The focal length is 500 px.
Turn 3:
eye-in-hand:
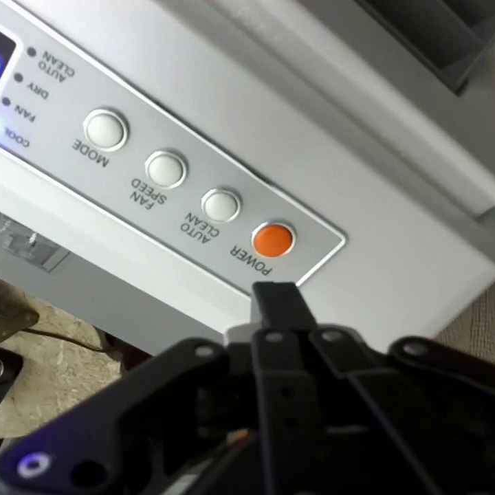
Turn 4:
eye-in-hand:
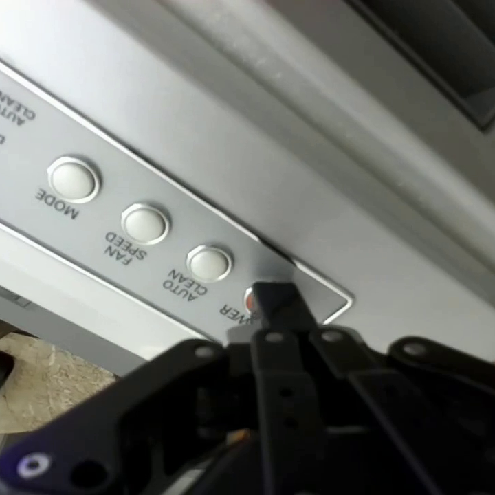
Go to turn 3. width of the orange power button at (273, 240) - 18 mm
